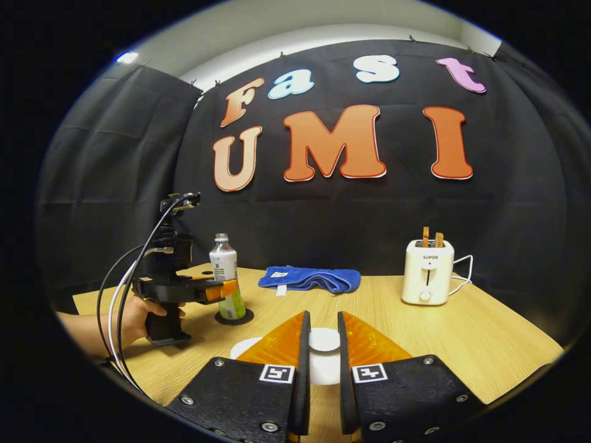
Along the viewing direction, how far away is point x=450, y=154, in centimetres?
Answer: 43.2
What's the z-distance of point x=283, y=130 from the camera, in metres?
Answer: 0.717
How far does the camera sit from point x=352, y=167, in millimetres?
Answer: 600
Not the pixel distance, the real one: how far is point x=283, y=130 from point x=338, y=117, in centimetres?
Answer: 23.1
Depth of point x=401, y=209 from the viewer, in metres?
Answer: 0.546
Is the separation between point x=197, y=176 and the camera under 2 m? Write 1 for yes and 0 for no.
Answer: 1
